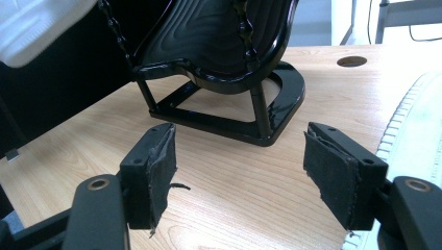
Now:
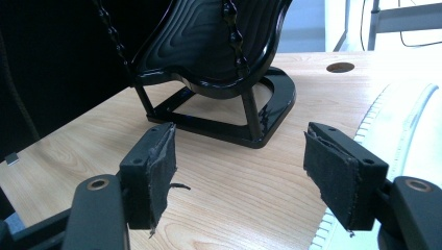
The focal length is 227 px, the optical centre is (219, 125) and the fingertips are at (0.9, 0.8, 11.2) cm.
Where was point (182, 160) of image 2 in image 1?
[187, 159]
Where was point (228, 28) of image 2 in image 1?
[237, 17]
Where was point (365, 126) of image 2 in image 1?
[395, 125]
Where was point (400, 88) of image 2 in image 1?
[433, 81]
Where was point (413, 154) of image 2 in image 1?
out of view
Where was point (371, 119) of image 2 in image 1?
[402, 116]
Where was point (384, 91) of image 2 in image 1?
[414, 85]
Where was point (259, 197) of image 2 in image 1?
[268, 199]
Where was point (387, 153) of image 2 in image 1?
[424, 156]
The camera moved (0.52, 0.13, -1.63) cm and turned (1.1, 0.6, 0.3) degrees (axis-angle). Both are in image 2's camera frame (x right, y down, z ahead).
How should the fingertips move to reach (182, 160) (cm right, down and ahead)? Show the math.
In image 1: (187, 159)
Lens distortion: small
Without the rotation = (187, 159) rotated by (-1.1, -0.6, -0.3) degrees = (185, 164)
Parallax in y = 164 - 160 = 4 px, too small to triangulate
Depth by eye ≈ 33.7 cm
Right of the camera = (x - centre x) × depth / focal length = (182 - 219) × 33.7 / 227 = -5.5 cm
Down from the camera = (y - centre y) × depth / focal length = (160 - 125) × 33.7 / 227 = 5.2 cm
From the fingertips = (right, down, depth) - fingertips = (-5.5, 5.2, 33.7) - (0.9, 0.8, 11.2) = (-6.4, 4.4, 22.5) cm
Between the fingers? no
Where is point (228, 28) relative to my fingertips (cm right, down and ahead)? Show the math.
In image 1: (237, 17)
Lens distortion: small
Without the rotation = (237, 17) rotated by (-1.1, -0.6, -0.3) degrees = (234, 22)
Parallax in x = 234 - 228 = 6 px, too small to triangulate
Depth by eye ≈ 23.5 cm
Right of the camera = (x - centre x) × depth / focal length = (228 - 219) × 23.5 / 227 = 0.9 cm
Down from the camera = (y - centre y) × depth / focal length = (28 - 125) × 23.5 / 227 = -10.0 cm
From the fingertips = (right, down, depth) - fingertips = (0.9, -10.0, 23.5) - (0.9, 0.8, 11.2) = (0.0, -10.8, 12.3) cm
Between the fingers? no
